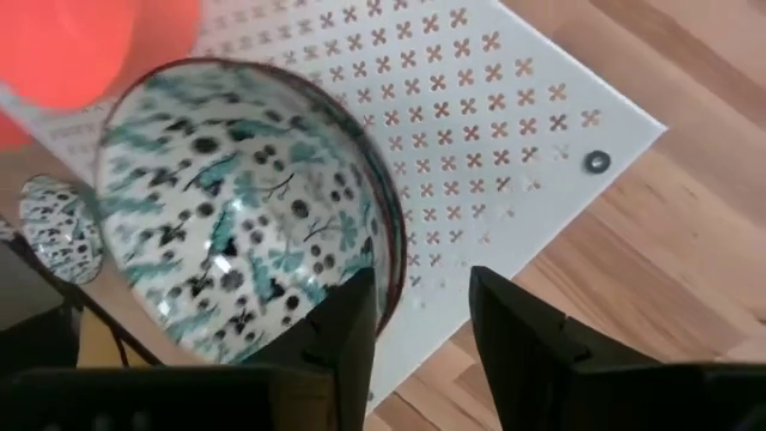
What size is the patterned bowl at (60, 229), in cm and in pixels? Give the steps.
Actual span ≈ 12.4 cm
Edges: (31, 180), (91, 279)
Span in pixels = √((91 - 31)² + (279 - 180)²) = 116 px
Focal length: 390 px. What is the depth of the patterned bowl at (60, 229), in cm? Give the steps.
Depth = focal length × actual span / span in pixels = 390 × 12.4 / 116 = 41.7 cm
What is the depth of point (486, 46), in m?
0.148
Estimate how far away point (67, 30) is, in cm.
18.1
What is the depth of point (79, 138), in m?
0.242
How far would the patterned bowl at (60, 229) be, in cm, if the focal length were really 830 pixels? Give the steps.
Depth = focal length × actual span / span in pixels = 830 × 12.4 / 116 = 88.7 cm
